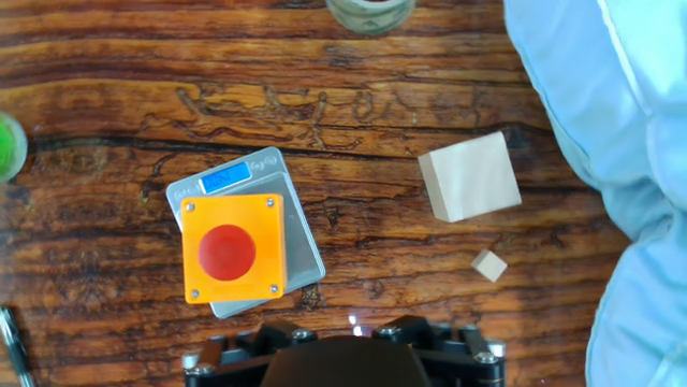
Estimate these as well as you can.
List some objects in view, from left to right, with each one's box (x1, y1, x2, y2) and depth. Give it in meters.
1. black pen: [0, 306, 35, 387], 0.432 m
2. green container: [0, 112, 28, 183], 0.414 m
3. silver digital scale: [166, 147, 325, 318], 0.429 m
4. orange box with red button: [181, 194, 287, 303], 0.335 m
5. large white cube: [419, 132, 522, 223], 0.383 m
6. small wooden cube: [471, 249, 508, 282], 0.427 m
7. light blue fabric: [506, 0, 687, 387], 0.346 m

